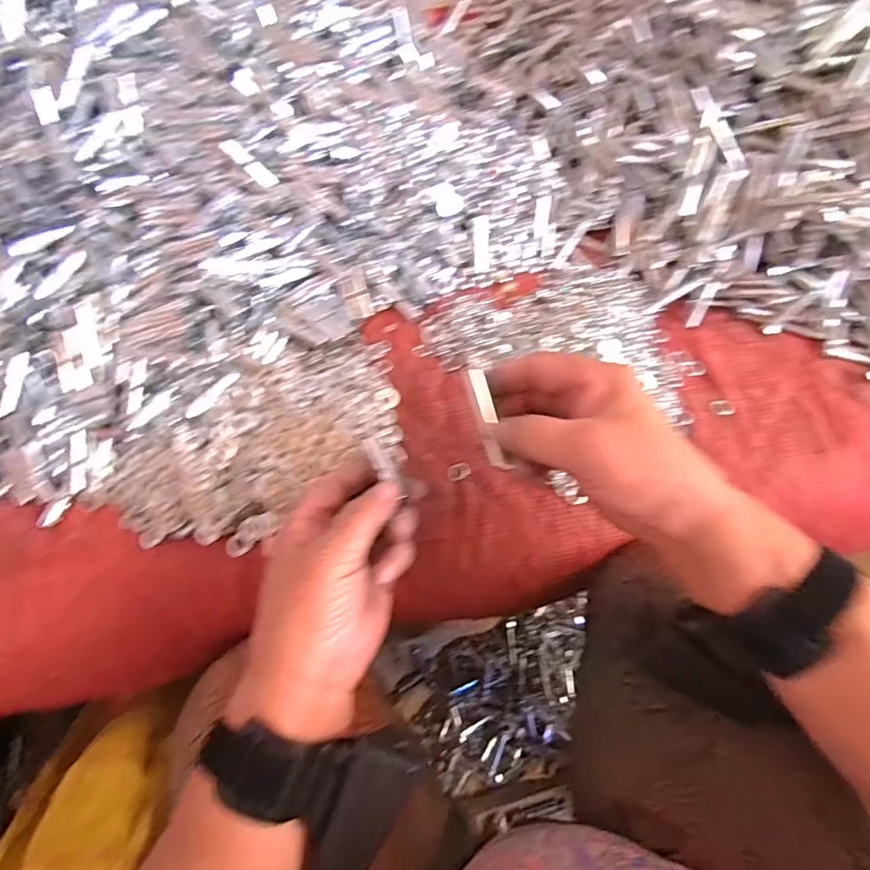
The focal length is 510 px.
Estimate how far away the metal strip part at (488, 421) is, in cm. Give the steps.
Endpoints: (471, 368), (502, 469)
True size ≈ 6.2 cm
Apparent size = sqrt((502 - 471)^2 + (469 - 368)^2) = 106 px
Depth = focal length * true size / apparent size = 510 * 6.2 / 106 = 29.8 cm
